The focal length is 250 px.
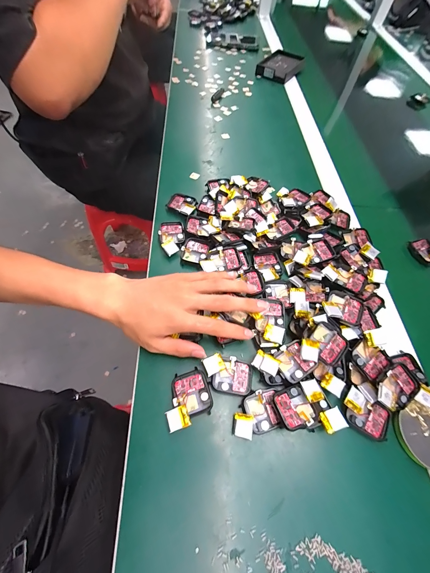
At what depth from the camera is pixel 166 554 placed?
20.8 cm

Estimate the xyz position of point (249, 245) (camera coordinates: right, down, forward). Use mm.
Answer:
(50, -59, 355)

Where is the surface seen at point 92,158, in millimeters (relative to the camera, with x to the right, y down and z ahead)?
(-299, -313, 601)

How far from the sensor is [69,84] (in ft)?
1.208

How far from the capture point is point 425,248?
0.393 metres

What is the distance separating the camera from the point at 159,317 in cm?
26.1

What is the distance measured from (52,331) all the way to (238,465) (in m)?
1.047

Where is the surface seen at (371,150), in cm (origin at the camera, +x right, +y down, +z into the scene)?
(130.0, -113.4, 204.4)

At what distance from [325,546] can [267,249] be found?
1.024 feet

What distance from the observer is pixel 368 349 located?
28.6cm

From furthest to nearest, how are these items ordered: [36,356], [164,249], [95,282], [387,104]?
[387,104]
[36,356]
[164,249]
[95,282]

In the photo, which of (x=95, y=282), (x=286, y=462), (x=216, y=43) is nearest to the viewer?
(x=286, y=462)

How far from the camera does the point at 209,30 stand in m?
0.779

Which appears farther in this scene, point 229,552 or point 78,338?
point 78,338

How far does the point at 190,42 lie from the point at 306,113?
0.408 m

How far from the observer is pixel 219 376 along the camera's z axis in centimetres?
27.7

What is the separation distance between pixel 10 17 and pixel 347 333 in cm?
58.1

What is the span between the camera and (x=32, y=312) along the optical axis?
3.389 ft

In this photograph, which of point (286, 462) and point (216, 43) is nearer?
point (286, 462)

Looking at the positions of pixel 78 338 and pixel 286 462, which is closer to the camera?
pixel 286 462

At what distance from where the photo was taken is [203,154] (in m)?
0.482

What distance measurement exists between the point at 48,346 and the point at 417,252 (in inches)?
47.50
